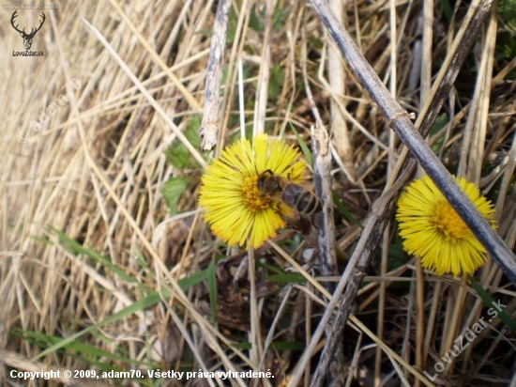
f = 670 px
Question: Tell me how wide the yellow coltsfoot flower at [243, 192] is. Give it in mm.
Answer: Roughly 24 mm

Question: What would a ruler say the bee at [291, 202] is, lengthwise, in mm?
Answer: Roughly 18 mm

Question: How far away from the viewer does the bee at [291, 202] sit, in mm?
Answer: Roughly 137 mm

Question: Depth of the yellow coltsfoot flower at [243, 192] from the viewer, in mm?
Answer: Roughly 144 mm

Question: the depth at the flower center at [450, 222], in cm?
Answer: Roughly 13.9 cm

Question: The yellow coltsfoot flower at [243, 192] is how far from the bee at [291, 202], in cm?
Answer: Roughly 1.2 cm

